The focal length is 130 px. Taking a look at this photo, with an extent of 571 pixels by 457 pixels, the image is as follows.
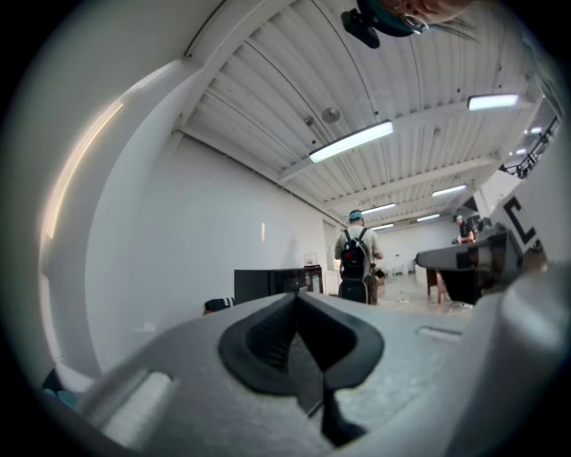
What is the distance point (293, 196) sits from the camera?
3.127 m

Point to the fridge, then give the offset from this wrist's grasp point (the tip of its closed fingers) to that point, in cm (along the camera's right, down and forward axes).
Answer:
(273, 280), offset (-7.4, 17.5, 42.2)

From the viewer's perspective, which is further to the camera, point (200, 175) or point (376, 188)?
point (376, 188)

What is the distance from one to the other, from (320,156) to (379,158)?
1.459 m

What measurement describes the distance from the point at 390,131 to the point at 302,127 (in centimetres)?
117.5

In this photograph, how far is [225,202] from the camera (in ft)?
5.887

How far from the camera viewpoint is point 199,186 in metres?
1.529

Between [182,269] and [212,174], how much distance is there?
130.8cm

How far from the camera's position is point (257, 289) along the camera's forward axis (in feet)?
1.913

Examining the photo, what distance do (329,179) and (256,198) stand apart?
67.57 inches

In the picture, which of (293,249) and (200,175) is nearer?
(200,175)

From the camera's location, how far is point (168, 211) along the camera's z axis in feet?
3.924

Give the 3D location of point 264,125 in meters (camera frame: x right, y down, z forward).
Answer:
(-0.348, -1.410, 1.609)

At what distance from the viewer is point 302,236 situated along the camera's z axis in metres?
3.054

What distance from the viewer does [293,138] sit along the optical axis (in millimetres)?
1861

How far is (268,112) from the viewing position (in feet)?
4.634

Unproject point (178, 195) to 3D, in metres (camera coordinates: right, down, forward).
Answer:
(-1.313, -0.368, 1.313)

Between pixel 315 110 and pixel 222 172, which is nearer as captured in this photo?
pixel 315 110
